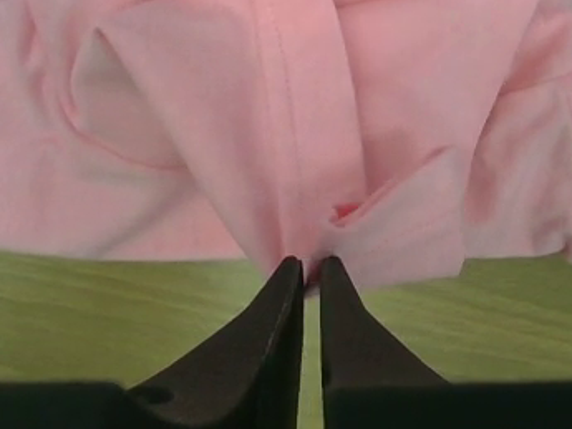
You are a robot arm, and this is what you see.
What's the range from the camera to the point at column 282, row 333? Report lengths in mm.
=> It's roughly 109 mm from the lens.
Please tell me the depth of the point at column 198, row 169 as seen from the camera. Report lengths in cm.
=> Looks like 17.2 cm.
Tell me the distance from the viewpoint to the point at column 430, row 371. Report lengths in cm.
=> It's about 8.3 cm away.
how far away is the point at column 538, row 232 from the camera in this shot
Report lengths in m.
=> 0.222 m.
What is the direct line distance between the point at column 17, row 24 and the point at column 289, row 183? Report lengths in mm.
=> Straight line: 94 mm.
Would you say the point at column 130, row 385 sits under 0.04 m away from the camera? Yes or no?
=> no
